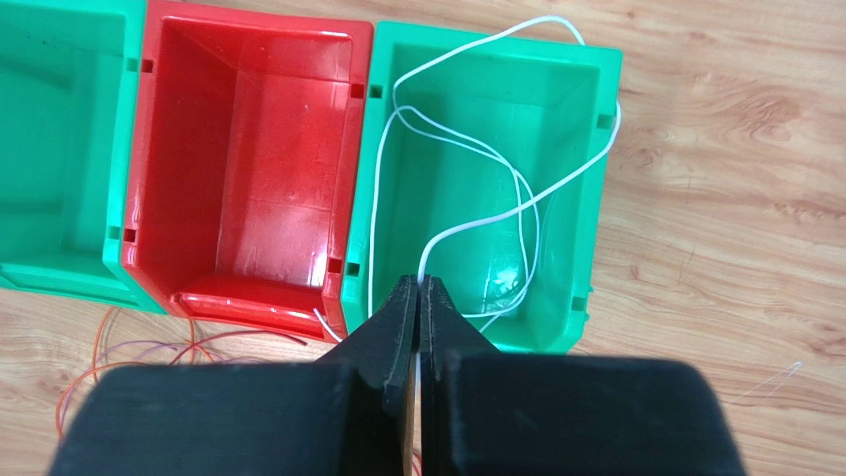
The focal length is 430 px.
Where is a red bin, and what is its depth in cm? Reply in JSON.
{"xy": [251, 91], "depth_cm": 29.1}
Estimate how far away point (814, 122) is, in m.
0.268
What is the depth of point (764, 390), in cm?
27.6
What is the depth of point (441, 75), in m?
0.242
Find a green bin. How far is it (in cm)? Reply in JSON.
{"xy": [521, 93], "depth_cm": 25.6}
